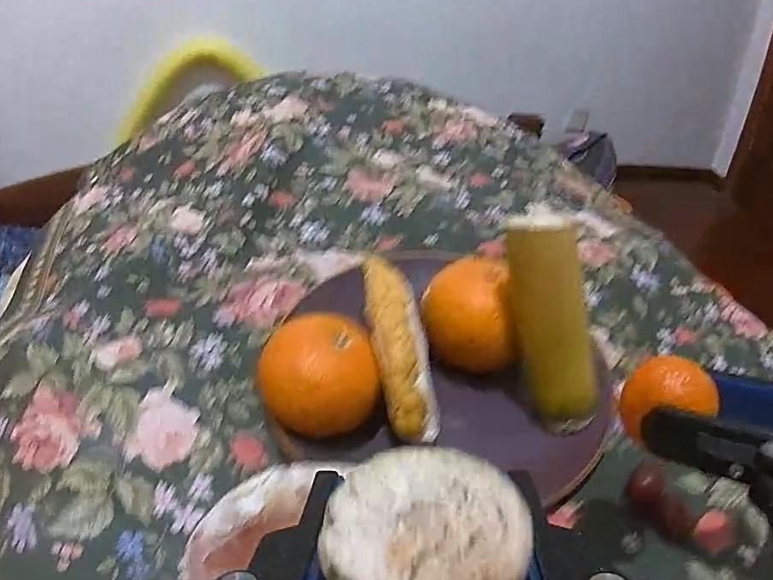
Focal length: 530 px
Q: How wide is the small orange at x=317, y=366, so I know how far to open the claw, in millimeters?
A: 57
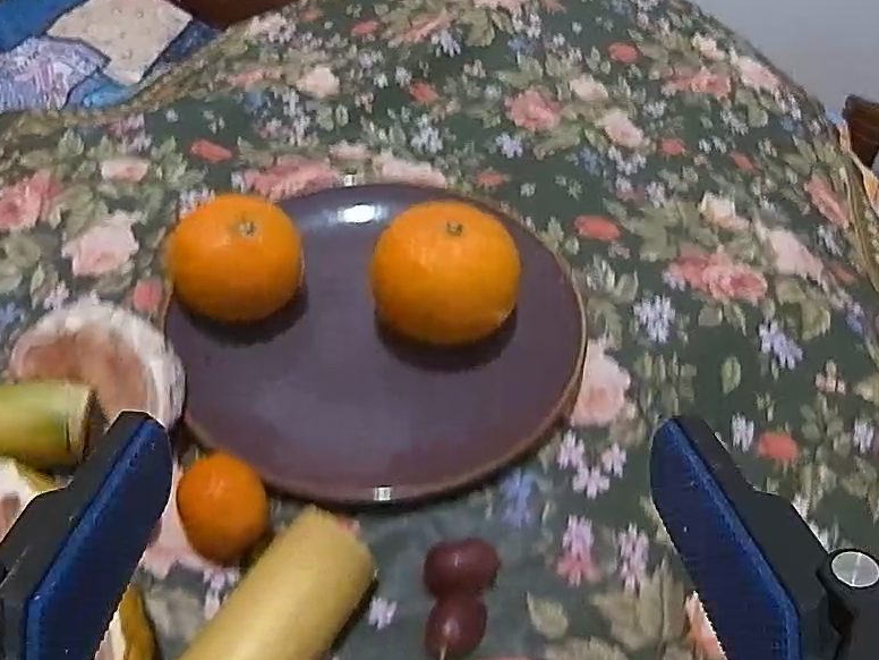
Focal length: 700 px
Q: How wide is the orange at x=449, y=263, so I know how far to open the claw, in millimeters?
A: 64
